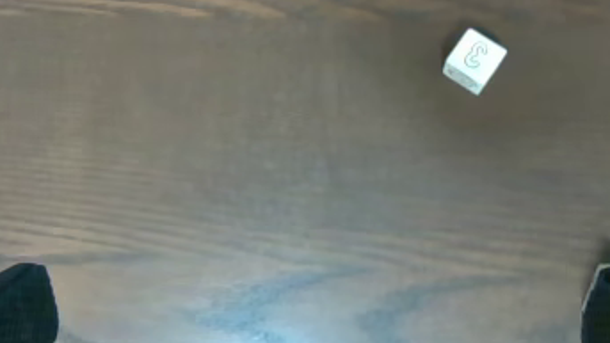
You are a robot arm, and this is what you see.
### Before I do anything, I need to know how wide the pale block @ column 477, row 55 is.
1.2 inches.

